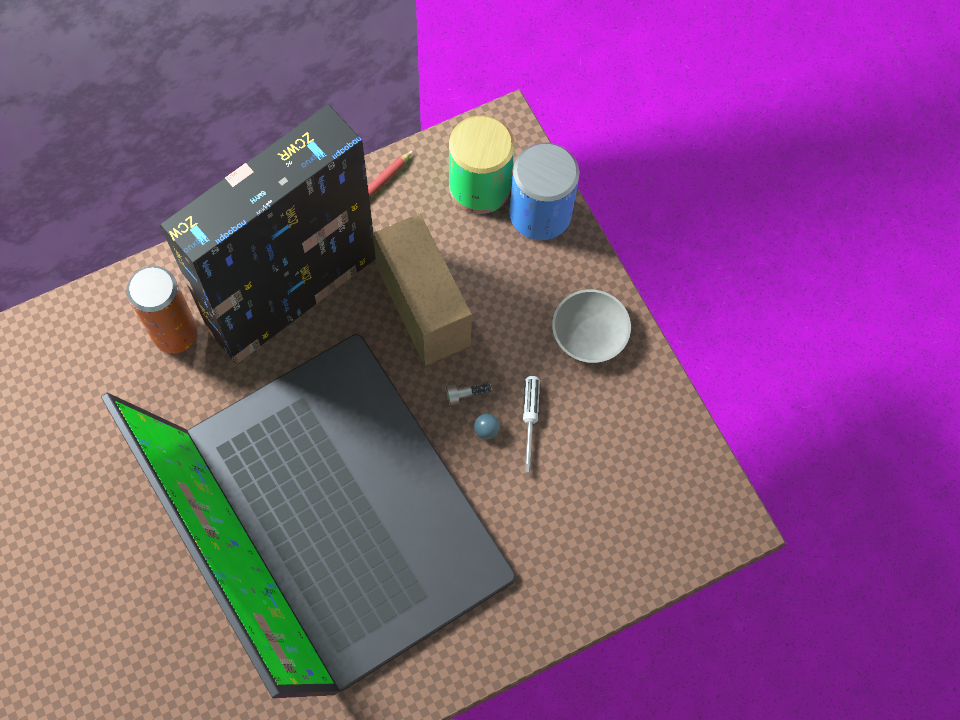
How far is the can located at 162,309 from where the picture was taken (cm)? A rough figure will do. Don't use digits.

One hundred forty-three centimetres.

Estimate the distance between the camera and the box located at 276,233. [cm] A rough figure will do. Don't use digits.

One hundred thirty-six centimetres.

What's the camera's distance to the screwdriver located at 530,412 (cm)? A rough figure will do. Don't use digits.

One hundred fifty-two centimetres.

